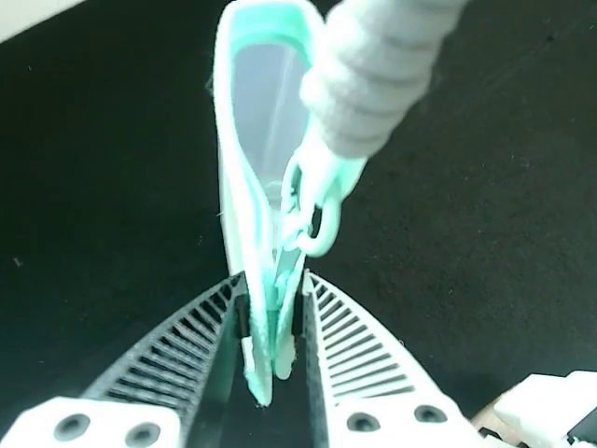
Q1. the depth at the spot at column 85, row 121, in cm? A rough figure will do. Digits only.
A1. 29

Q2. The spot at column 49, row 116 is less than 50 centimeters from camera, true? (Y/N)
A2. Y

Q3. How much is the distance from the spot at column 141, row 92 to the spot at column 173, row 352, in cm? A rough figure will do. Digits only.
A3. 25

